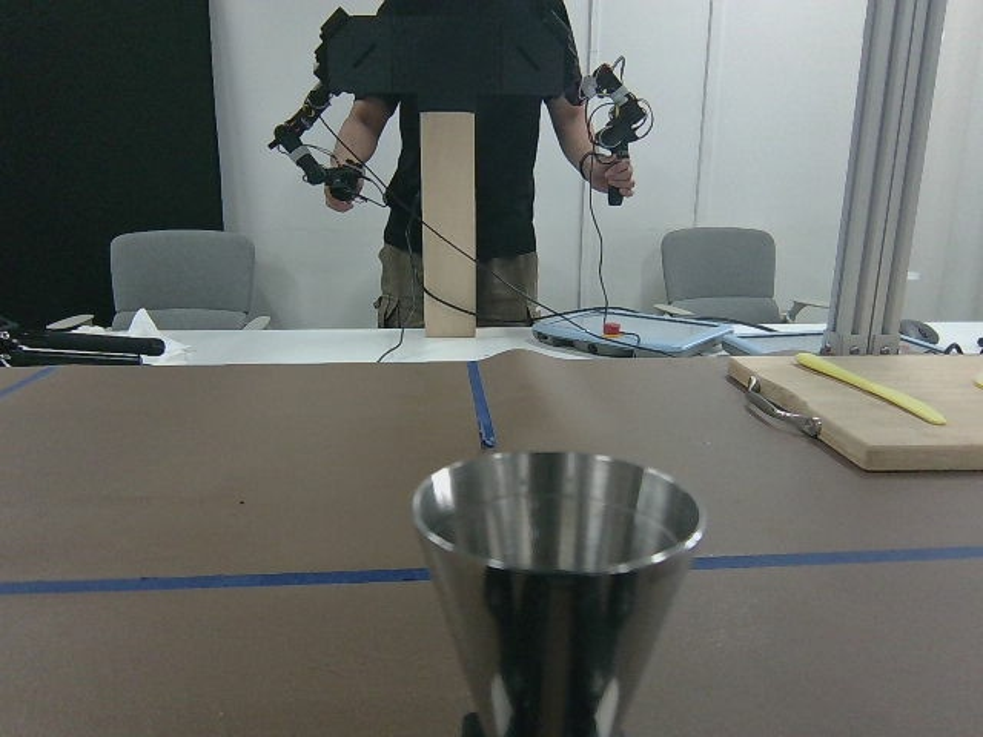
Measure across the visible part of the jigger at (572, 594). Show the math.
Physical span ≈ 5.8 cm
Edges: (440, 594), (671, 594)
Span in pixels = 671 - 440 = 231 px
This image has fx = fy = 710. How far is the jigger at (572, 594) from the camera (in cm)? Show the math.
Distance = focal length × physical span / span in pixels = 710 × 5.8 / 231 = 17.8 cm
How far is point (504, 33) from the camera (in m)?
1.192
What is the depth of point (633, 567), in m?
0.167
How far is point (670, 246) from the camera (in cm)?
245.0
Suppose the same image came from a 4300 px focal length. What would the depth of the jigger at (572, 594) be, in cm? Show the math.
Distance = focal length × physical span / span in pixels = 4300 × 5.8 / 231 = 108.0 cm
